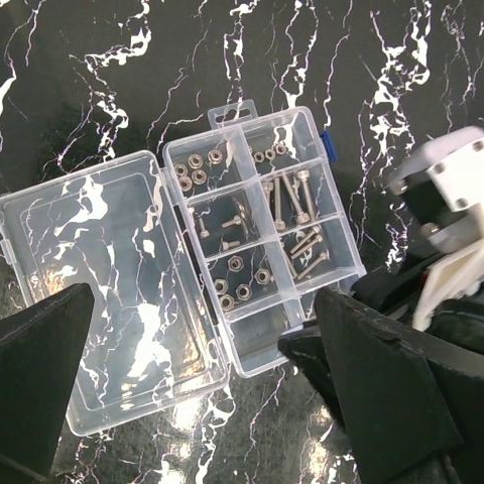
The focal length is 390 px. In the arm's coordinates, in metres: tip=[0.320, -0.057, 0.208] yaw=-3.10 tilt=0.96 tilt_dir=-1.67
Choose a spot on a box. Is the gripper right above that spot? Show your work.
Box: pixel (263, 223)
Spot straight below the gripper: (159, 286)
Gap right in the picture ≈ 0.085 m
Gap up in the picture ≈ 0.054 m
Picture right, in the arm's axes = (cos(yaw), sin(yaw)) = (cos(-3.10), sin(-3.10)) = (-0.999, -0.042)
Picture up, in the arm's axes = (-sin(yaw), cos(yaw)) = (0.042, -0.999)
Move = gap right * picture right + gap up * picture up = 0.085 * (-0.999, -0.042) + 0.054 * (0.042, -0.999) = (-0.083, -0.058) m
Goal = tip + move = (0.320, -0.057) + (-0.083, -0.058) = (0.237, -0.115) m
Distance to move = sqrt((-0.083)^2 + (-0.058)^2) = 0.101 m
Lined up (within 0.02 m)? 0.101 >= 0.02, so no
